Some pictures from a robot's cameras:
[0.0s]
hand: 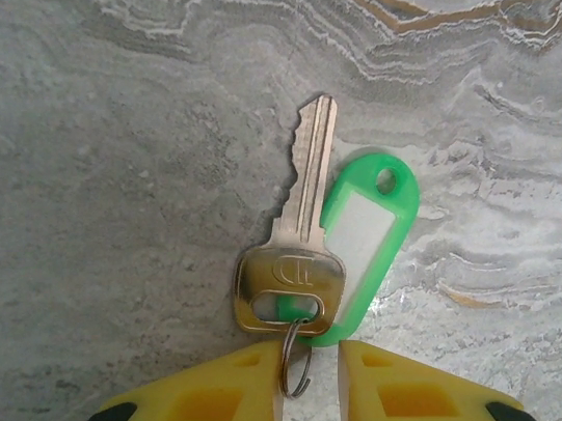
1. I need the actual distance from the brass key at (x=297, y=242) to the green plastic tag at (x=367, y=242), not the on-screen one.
1.8 centimetres
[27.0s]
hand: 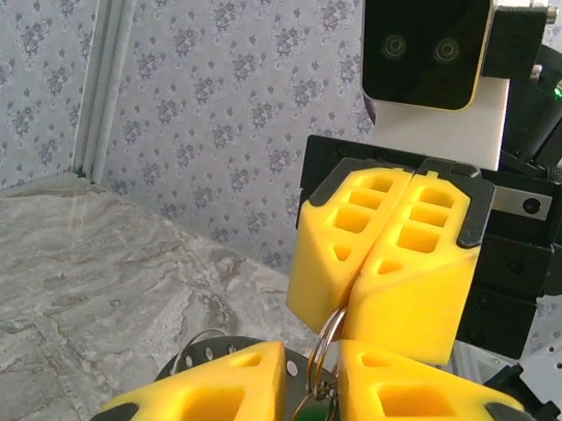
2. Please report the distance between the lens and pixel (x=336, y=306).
9.4 centimetres
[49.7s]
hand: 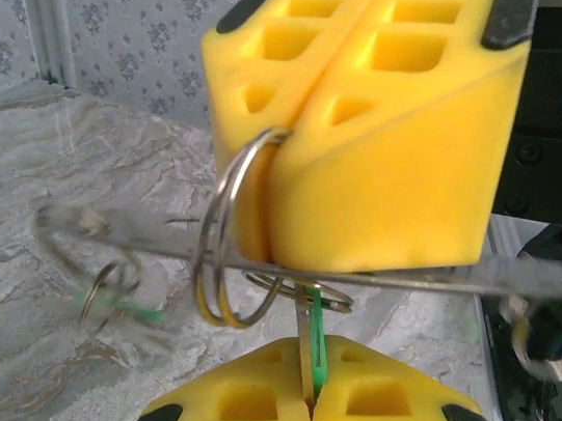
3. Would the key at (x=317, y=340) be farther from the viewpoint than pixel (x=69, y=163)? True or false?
False
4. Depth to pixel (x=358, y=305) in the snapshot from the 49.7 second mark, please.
43.7 centimetres
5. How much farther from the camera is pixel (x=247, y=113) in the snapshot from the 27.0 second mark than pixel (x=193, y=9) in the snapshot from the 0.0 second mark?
65.7 centimetres
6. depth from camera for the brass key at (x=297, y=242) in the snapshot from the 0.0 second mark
9.1 centimetres
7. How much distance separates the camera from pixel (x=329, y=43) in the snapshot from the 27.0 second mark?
65.6 centimetres
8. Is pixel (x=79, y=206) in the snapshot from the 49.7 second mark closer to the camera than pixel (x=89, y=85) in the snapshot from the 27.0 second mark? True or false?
True
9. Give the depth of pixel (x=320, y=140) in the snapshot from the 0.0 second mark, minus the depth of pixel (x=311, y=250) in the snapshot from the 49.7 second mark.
3.9 centimetres
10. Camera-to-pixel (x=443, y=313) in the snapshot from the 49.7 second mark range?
44.9 centimetres
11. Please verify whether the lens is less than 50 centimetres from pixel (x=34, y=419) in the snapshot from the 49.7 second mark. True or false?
True
